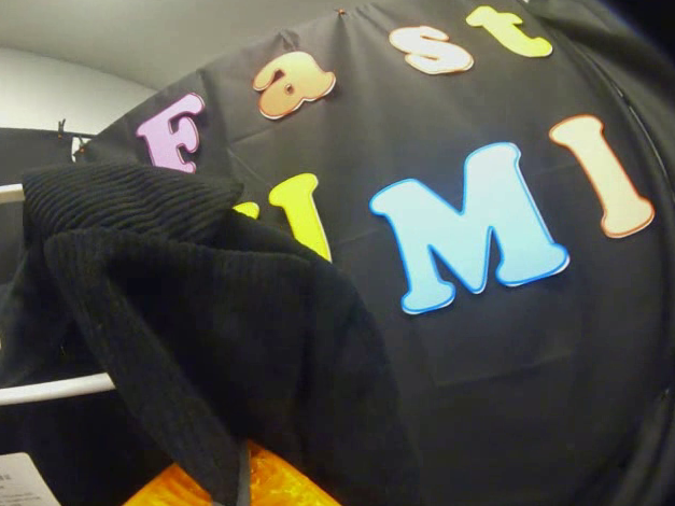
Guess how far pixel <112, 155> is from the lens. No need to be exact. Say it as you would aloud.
Ninety-nine centimetres.
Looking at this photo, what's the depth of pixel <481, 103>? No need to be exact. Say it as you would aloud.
Sixty-eight centimetres.
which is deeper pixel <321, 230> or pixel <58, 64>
Pixel <58, 64>.
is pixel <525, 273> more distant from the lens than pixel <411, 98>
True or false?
False.
